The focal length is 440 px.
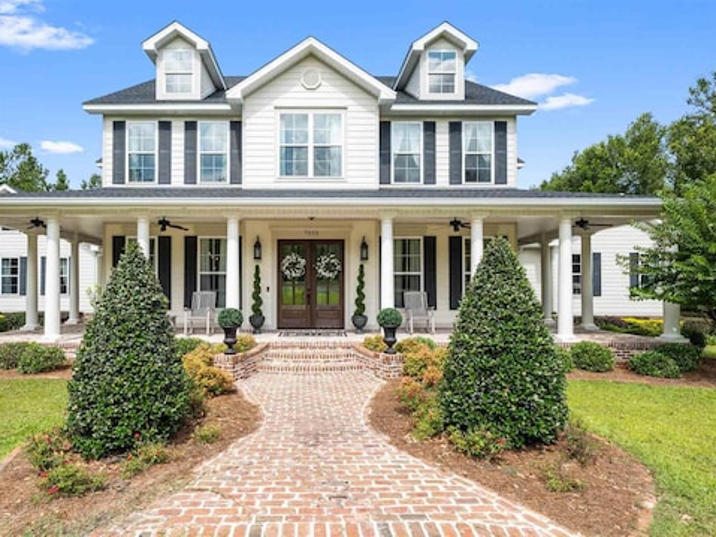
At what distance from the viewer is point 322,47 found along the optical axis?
38.3ft

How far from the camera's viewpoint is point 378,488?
3.86 m

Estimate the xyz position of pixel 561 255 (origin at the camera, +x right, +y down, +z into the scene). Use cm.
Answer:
(473, -32, 1091)

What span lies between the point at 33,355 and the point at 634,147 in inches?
1403

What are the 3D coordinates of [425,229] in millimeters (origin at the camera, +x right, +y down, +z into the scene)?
(1900, -1127, 13065)

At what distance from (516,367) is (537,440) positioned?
870mm

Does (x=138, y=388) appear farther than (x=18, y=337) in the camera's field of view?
No

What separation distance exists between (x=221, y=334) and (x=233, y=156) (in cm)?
501

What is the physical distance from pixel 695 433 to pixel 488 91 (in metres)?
10.9

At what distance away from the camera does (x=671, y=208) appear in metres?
9.19

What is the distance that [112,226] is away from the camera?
12087 mm

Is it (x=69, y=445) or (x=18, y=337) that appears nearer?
(x=69, y=445)

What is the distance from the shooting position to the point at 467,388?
196 inches

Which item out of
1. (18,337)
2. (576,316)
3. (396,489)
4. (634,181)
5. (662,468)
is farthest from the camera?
(634,181)

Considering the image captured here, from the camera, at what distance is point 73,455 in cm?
424

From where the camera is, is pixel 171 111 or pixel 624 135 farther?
pixel 624 135

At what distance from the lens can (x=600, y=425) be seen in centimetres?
604

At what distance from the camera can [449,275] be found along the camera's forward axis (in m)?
13.2

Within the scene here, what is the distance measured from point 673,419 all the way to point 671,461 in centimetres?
204

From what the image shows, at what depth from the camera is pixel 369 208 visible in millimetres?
10292

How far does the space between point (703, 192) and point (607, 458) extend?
261 inches

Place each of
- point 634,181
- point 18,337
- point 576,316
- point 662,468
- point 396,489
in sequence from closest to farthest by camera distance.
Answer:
1. point 396,489
2. point 662,468
3. point 18,337
4. point 576,316
5. point 634,181

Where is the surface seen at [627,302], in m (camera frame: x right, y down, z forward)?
(11.38, 1.46, 20.08)
